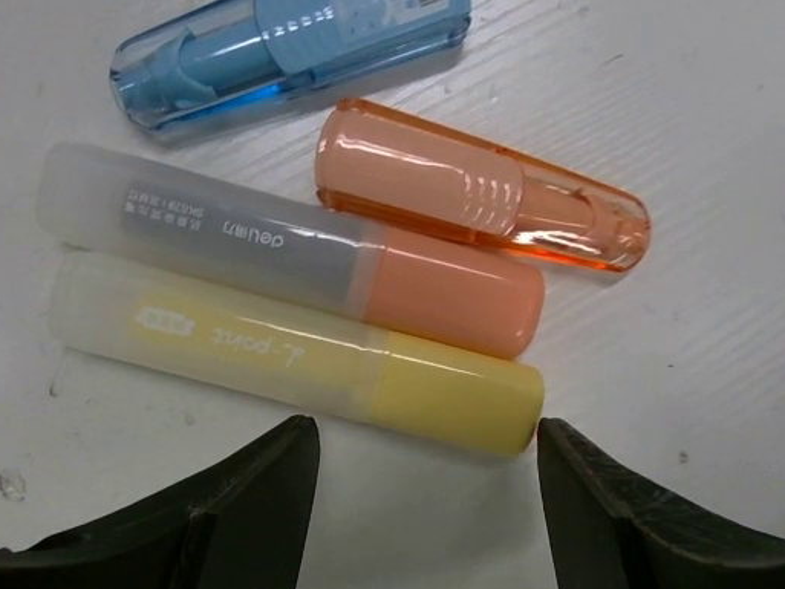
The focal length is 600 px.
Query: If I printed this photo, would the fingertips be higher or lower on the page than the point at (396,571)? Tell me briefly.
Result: The fingertips are higher in the photo.
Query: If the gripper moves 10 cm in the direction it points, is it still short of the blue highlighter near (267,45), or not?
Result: No.
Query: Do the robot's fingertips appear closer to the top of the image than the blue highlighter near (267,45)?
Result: No.
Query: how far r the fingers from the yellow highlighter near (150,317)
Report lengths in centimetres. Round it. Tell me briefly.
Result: About 7 cm straight-line.
